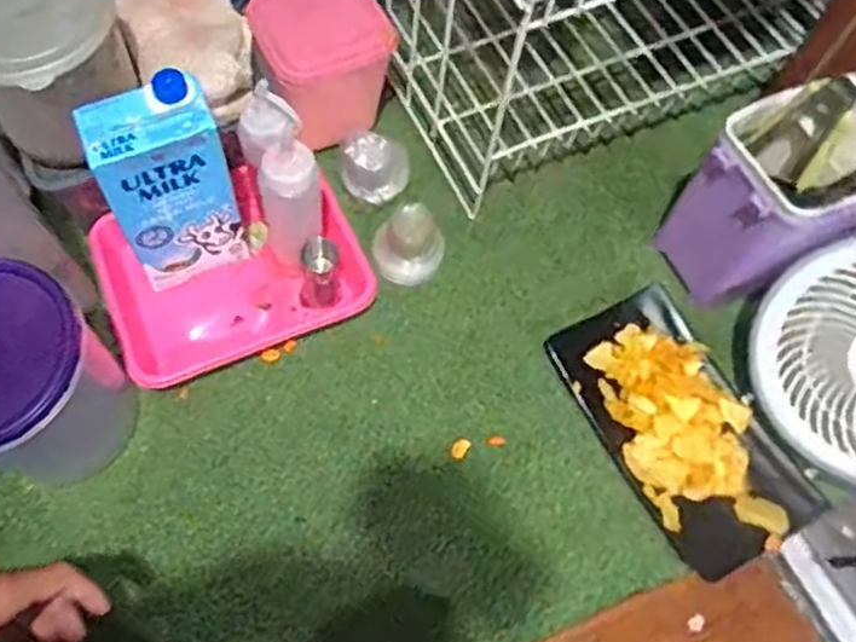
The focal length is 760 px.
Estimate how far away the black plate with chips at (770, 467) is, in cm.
62.0
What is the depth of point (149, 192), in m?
0.60
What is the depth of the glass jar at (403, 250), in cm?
69.1
